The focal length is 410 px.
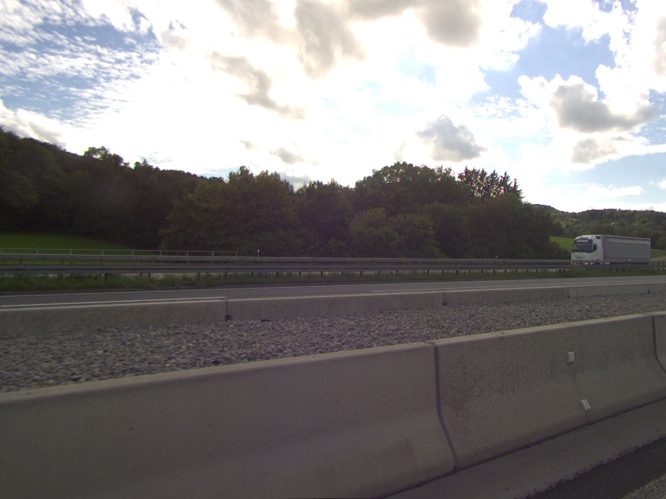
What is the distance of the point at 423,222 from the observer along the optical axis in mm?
51920

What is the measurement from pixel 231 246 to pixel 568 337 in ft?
125

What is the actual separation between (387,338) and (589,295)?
6.41 meters

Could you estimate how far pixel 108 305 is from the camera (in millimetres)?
4165

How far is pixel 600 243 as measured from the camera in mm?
49872

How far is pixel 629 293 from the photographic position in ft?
29.1

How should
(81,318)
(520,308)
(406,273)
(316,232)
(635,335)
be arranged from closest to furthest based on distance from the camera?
(81,318) < (635,335) < (520,308) < (406,273) < (316,232)

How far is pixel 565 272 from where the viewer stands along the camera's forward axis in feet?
112

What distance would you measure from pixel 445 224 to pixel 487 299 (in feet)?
199

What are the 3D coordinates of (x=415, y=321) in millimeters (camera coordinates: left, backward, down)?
(-1011, -5018, 847)

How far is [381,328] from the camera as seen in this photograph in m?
4.48

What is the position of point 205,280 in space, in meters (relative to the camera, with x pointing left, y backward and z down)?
(5.85, -18.74, 1.37)

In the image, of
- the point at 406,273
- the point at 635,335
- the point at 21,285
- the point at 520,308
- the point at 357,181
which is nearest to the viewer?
the point at 635,335

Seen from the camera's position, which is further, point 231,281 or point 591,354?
point 231,281

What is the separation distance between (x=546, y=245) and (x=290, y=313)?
66914 mm

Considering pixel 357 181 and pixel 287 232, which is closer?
pixel 287 232

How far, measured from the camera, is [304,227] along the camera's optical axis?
4269 centimetres

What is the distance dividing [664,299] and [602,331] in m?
5.50

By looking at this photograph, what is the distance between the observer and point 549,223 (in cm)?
6135

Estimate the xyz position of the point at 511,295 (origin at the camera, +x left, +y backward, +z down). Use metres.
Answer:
(-3.28, -7.50, 0.80)

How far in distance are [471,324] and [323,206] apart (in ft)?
137

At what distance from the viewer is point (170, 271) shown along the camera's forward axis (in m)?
19.2

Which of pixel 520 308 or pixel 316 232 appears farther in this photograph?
pixel 316 232
